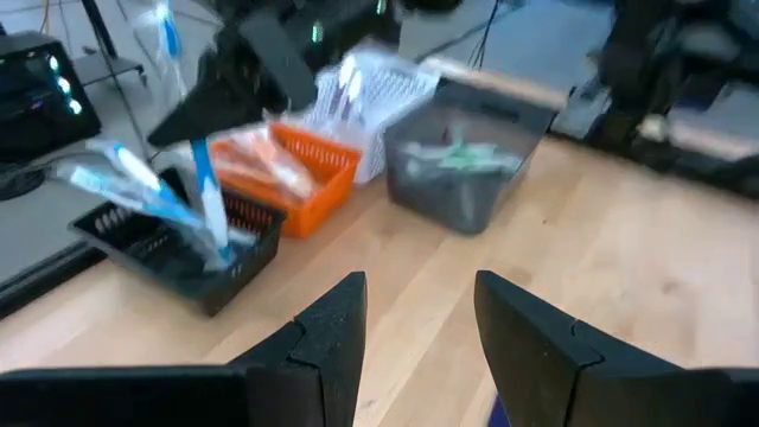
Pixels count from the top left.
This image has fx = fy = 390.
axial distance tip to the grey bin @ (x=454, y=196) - 27 cm
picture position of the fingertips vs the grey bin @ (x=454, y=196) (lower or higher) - Lower
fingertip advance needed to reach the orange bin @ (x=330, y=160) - 34 cm
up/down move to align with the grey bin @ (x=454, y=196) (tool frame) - Down 6 cm
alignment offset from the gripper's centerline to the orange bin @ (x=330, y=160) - Left 7 cm, down 3 cm
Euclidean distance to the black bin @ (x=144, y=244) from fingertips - 36 cm
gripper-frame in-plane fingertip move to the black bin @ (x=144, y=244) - Left 24 cm, down 10 cm
